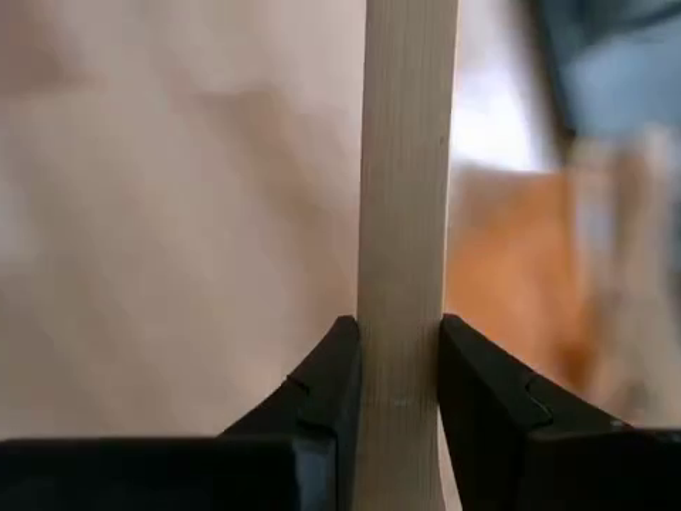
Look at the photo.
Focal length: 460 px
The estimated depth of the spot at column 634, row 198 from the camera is 34.9 centimeters.
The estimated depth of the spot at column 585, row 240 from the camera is 38.5 centimeters.
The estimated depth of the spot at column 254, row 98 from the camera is 22.2 centimeters.
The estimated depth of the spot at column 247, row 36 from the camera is 22.0 centimeters.
